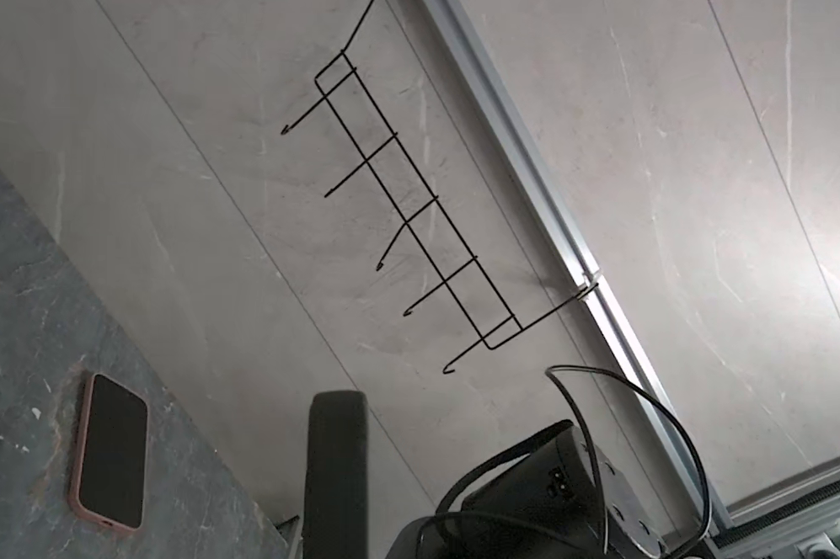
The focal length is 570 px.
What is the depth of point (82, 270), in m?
0.719
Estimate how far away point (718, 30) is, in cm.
55.1
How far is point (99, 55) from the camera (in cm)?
63.0
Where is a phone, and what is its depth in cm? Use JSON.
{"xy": [112, 438], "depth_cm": 55.4}
